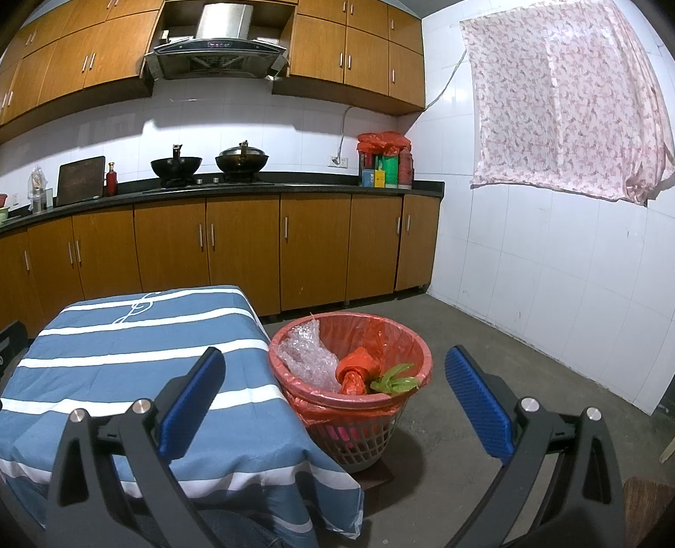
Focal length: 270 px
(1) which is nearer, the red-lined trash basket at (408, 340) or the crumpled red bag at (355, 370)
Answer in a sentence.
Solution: Of the red-lined trash basket at (408, 340) and the crumpled red bag at (355, 370), nearest the camera position is the crumpled red bag.
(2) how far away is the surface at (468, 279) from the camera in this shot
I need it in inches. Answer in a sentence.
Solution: The camera is separated from the surface at (468, 279) by 65.1 inches.
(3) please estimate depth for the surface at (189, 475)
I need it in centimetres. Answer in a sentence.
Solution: Measured from the camera, the surface at (189, 475) is 18.4 centimetres away.
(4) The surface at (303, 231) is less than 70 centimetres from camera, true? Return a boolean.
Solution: False
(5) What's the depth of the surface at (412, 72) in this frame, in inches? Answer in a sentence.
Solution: The surface at (412, 72) has a depth from the camera of 62.5 inches.
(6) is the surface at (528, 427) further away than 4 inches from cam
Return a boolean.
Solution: False
